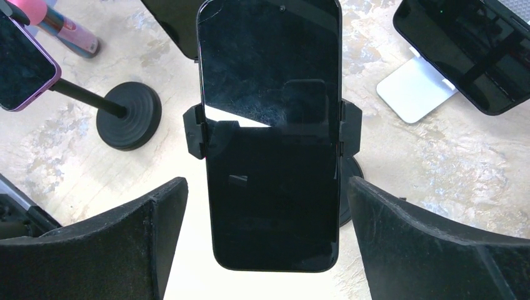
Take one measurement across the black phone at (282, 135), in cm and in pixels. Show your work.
Actual span ≈ 6.5 cm
Endpoints: (209, 135), (338, 135)
Span in the image = 338 - 209 = 129 px
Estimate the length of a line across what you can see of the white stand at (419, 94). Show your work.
Actual span ≈ 6.6 cm
Endpoints: (394, 71), (434, 108)
Span in the image = √((434 - 394)² + (108 - 71)²) = 54 px
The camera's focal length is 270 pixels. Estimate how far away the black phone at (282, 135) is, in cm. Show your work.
Depth = focal length × actual span / span in the image = 270 × 6.5 / 129 = 13.6 cm
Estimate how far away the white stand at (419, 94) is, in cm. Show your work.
Depth = focal length × actual span / span in the image = 270 × 6.6 / 54 = 33.0 cm
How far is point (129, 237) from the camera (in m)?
0.088
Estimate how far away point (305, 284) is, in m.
0.324
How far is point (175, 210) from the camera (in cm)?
13.0
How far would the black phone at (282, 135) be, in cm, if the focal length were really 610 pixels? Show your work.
Depth = focal length × actual span / span in the image = 610 × 6.5 / 129 = 30.7 cm
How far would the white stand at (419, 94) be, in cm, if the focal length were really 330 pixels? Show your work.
Depth = focal length × actual span / span in the image = 330 × 6.6 / 54 = 40.3 cm
